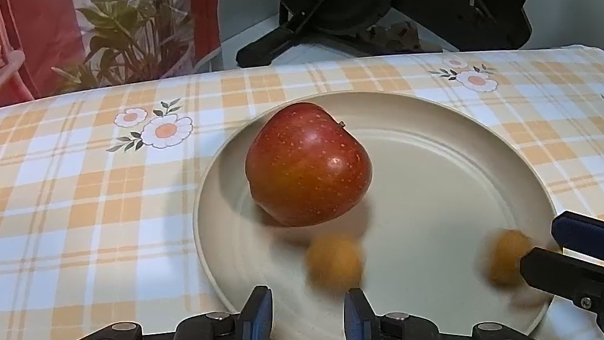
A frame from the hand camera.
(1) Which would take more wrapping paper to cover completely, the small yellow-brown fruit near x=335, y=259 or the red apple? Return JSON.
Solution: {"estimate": "the red apple"}
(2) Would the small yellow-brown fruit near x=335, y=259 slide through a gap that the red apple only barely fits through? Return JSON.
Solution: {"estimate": "yes"}
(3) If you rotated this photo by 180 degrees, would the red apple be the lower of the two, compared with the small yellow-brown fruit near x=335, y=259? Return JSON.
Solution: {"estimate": "yes"}
